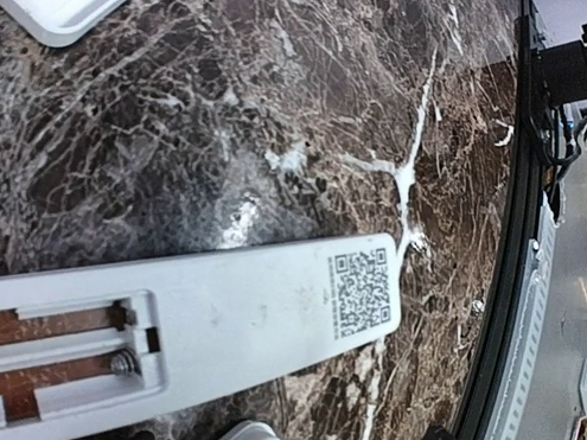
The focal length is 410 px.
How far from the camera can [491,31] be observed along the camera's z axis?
304 millimetres

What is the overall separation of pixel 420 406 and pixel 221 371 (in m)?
0.13

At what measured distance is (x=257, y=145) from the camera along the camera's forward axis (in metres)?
0.13

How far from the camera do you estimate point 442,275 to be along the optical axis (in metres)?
0.20

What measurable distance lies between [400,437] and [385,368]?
40 mm

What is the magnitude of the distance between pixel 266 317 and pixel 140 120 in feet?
0.21

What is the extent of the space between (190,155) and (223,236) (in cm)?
2.6

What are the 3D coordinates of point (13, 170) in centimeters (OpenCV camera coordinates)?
(-6.8, -1.3, 8.2)

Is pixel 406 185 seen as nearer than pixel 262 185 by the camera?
No

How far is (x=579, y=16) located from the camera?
17.83 inches

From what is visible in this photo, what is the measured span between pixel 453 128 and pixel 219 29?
154 millimetres

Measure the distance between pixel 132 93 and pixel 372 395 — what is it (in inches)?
5.69

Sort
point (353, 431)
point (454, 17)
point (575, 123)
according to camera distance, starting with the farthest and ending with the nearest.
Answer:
1. point (575, 123)
2. point (454, 17)
3. point (353, 431)

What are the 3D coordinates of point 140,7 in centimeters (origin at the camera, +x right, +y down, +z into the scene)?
(-4.6, -6.5, 10.7)

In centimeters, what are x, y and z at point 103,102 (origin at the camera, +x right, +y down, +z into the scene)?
(-5.1, -3.2, 9.9)

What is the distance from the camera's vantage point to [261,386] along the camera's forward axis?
0.12m

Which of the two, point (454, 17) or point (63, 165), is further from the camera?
point (454, 17)

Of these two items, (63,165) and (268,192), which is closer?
(63,165)

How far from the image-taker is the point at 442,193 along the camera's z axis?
206 mm

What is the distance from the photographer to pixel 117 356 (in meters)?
0.08

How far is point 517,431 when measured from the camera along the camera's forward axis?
271 mm

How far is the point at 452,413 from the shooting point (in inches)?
7.96

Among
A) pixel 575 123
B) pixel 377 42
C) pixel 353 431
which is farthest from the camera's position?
pixel 575 123
